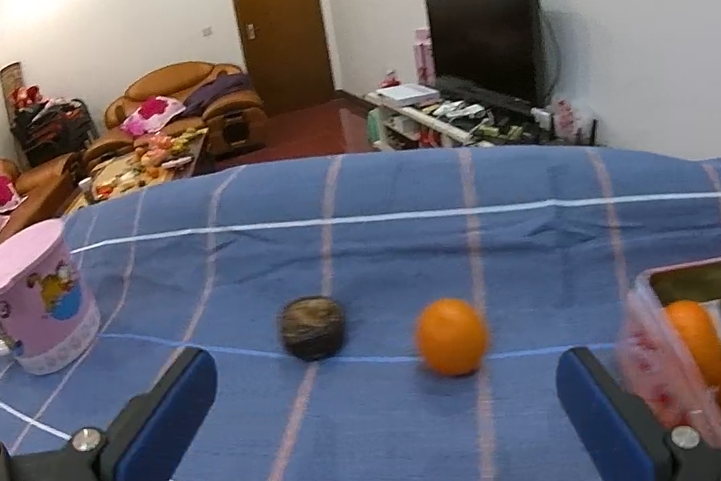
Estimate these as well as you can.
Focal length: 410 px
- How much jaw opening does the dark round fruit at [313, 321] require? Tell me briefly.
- To fit around the dark round fruit at [313, 321], the fingers should spread 3.6 cm.
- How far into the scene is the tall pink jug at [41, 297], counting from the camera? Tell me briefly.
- The distance from the camera to the tall pink jug at [41, 297] is 20.0 cm.
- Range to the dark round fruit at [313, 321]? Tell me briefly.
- The dark round fruit at [313, 321] sits 21.3 cm from the camera.
